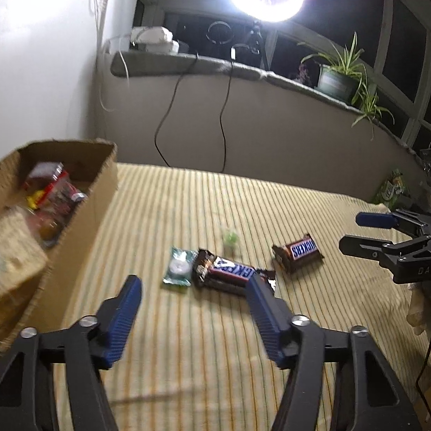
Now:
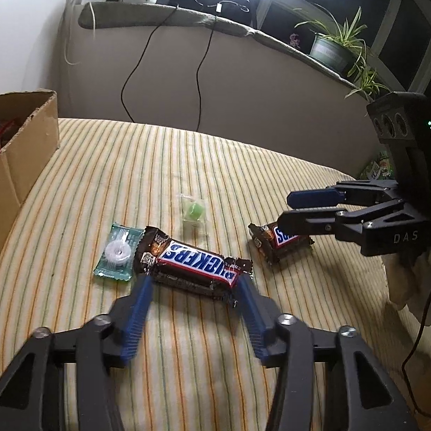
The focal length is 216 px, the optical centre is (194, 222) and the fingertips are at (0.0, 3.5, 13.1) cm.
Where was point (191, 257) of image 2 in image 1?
[232, 268]
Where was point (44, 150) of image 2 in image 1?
[111, 190]
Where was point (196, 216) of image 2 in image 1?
[233, 241]
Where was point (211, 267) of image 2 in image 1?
[246, 275]
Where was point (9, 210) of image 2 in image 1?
[90, 236]
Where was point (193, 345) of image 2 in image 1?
[235, 329]
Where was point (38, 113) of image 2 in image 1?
[109, 162]
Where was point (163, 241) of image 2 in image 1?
[211, 258]
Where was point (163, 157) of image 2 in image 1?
[203, 197]
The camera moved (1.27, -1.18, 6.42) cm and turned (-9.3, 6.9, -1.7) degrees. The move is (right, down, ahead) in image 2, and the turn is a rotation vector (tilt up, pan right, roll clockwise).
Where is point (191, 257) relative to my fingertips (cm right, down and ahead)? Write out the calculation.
Same point in image 1: (232, 268)
Lens distortion: small
Corrected for the turn = (232, 268) rotated by (9.3, -6.9, 1.7) degrees = (204, 233)
Parallax in y = 233 - 257 = -24 px
Pixels from centre = 233 - 222 = 11 px
Depth = (focal length * move down - pixels from centre * move ahead) / parallax = (216 * (-1.18) - 11 * 6.42) / (-24) = (-254.88 - 70.62) / (-24) = -325.5 / (-24) = 13.6 cm
Right of the camera = (x - centre x) * depth / focal length = (191 - 194) * 13.6 / 216 = -0.2 cm
Down from the camera = (y - centre y) * depth / focal length = (257 - 222) * 13.6 / 216 = 2.2 cm
Offset = (right, down, depth) - fingertips = (-0.2, 2.2, 13.6) - (0.0, 3.5, 13.1) = (-0.2, -1.3, 0.5) cm
Would closing now pinch that exact spot? maybe
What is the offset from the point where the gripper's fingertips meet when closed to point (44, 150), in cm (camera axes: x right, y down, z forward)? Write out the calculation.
Same point in image 1: (111, 190)
Lens distortion: too large to triangulate
Depth by eye ≈ 16.0 cm
Right of the camera ≈ -14.1 cm
Down from the camera ≈ -6.8 cm
Offset = (right, down, depth) - fingertips = (-14.1, -6.8, 16.0) - (0.0, 3.5, 13.1) = (-14.1, -10.3, 2.9) cm
Would closing now pinch that exact spot? no
